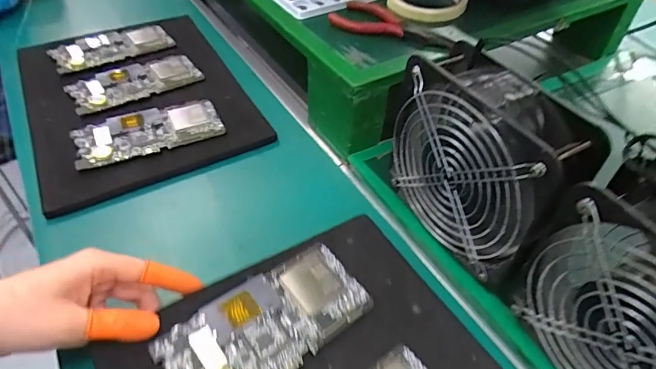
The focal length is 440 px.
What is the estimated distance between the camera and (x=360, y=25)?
48.1 cm

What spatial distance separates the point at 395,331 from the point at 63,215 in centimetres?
33.5

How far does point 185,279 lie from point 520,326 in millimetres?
262

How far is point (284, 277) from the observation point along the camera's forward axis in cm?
35.7

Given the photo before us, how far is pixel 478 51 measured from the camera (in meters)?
0.334

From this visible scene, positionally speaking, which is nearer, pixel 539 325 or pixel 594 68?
pixel 539 325

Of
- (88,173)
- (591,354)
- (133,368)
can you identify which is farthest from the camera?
(88,173)

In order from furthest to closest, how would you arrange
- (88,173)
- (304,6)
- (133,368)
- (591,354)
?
1. (304,6)
2. (88,173)
3. (133,368)
4. (591,354)

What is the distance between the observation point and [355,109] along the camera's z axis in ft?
1.407

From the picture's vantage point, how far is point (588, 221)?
0.252 meters

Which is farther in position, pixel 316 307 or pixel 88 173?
pixel 88 173

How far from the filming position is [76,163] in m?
0.467

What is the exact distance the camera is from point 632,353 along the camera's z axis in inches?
9.93

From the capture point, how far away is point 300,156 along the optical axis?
20.06 inches

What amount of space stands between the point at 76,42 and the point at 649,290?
703mm

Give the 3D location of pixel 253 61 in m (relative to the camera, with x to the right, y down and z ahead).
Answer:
(-0.113, -0.186, 0.674)

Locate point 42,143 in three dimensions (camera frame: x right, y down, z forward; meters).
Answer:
(-0.320, -0.046, 0.498)

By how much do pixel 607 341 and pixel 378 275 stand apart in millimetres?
167

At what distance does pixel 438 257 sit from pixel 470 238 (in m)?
0.054

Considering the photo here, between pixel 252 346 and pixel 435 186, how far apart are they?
0.190 metres

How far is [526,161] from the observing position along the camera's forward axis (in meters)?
0.273

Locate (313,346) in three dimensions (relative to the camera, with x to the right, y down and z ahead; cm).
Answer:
(-1.1, 12.0, 32.6)

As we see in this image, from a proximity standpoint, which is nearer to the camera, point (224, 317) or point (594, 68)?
point (224, 317)
